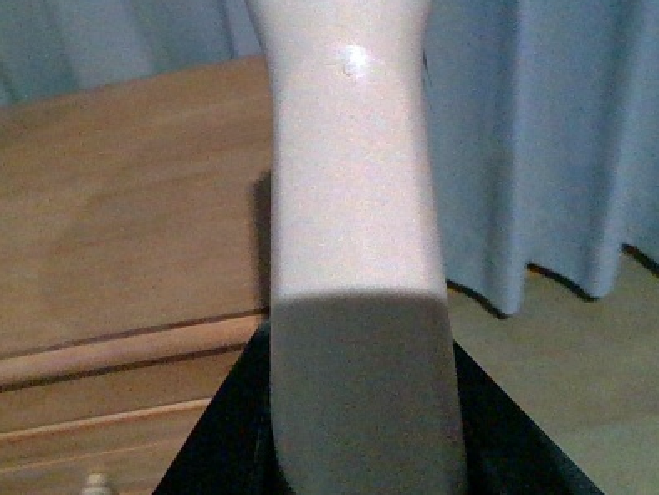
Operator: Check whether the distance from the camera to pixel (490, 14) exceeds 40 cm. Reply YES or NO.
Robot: YES.
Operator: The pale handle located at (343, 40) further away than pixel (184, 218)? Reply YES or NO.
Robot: NO.
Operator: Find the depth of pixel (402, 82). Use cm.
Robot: About 9.4 cm.
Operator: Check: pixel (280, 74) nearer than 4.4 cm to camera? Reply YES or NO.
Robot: NO.
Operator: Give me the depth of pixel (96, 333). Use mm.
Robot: About 477 mm.
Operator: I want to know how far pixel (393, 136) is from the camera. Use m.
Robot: About 0.089 m.
